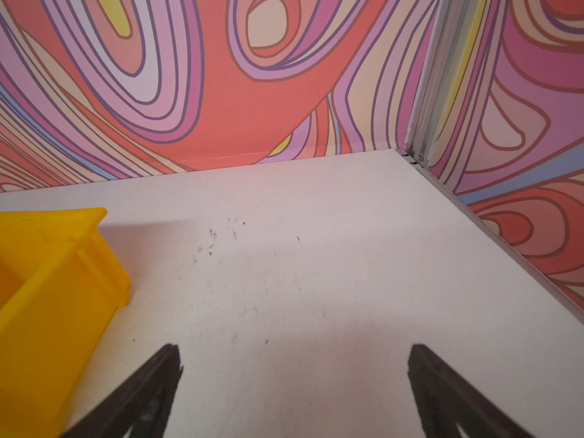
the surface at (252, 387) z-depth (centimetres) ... 17.1
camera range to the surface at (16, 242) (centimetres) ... 20.4
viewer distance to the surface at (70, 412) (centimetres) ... 16.3
